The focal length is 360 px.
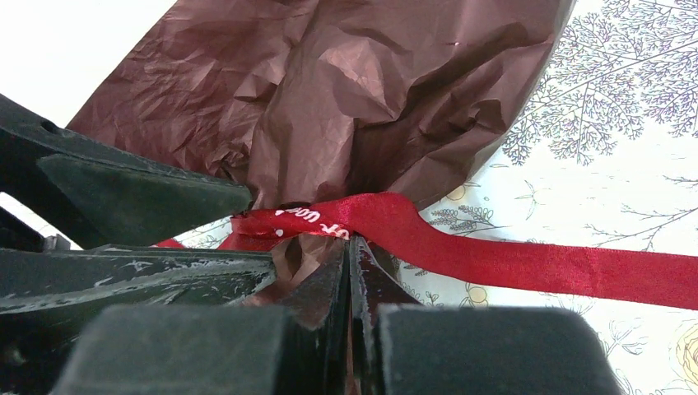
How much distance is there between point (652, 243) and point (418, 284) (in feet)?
0.39

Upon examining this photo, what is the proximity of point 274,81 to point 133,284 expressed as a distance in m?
0.12

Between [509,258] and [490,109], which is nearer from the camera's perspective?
[490,109]

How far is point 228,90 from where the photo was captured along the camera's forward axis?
0.19m

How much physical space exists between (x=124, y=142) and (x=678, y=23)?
0.31 meters

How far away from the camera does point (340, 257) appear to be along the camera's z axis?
11.6cm

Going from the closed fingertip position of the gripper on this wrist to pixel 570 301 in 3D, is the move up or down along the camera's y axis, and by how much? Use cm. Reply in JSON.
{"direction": "down", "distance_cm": 3.4}

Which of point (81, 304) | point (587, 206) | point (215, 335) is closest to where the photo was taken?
point (215, 335)

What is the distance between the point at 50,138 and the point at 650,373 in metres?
0.28

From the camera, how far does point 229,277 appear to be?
0.431ft

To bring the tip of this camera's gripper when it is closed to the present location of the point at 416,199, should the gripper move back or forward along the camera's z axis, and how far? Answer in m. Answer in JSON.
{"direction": "forward", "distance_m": 0.036}

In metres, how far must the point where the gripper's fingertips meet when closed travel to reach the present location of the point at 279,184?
0.04

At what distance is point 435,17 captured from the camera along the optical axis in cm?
14.5

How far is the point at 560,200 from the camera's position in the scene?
0.629ft

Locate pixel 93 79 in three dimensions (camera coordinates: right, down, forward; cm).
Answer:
(-24.2, -11.4, 32.9)

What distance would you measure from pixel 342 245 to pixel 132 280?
0.223ft

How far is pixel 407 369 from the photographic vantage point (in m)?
0.03

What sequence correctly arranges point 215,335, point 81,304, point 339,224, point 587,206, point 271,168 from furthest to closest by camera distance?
1. point 587,206
2. point 271,168
3. point 339,224
4. point 81,304
5. point 215,335

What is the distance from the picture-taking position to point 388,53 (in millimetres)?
146

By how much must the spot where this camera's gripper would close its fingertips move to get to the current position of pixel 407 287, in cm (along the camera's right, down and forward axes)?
(3.3, 3.3, 6.1)

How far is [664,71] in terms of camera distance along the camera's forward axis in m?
0.18

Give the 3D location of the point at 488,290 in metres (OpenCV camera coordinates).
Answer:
(0.076, 0.049, 0.197)

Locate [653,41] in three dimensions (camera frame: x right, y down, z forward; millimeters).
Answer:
(162, -86, 189)

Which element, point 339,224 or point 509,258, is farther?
point 509,258

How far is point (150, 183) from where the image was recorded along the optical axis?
0.474 ft

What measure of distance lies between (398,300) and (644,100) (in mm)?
194

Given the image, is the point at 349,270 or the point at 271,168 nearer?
the point at 349,270
